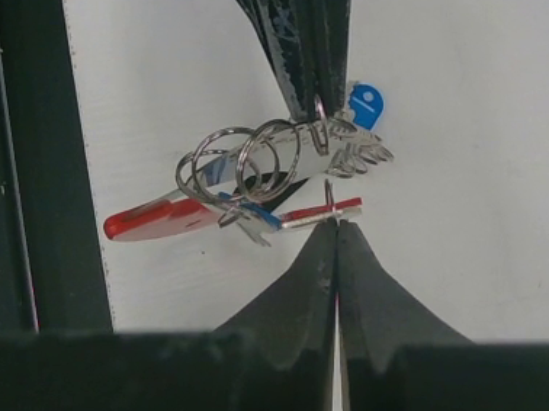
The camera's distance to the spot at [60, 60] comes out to 30 centimetres.
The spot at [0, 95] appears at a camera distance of 30 centimetres.
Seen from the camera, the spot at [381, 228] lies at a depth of 30 centimetres.
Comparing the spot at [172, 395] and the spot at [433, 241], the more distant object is the spot at [433, 241].
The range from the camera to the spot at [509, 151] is 32 centimetres.
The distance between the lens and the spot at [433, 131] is 31 centimetres.
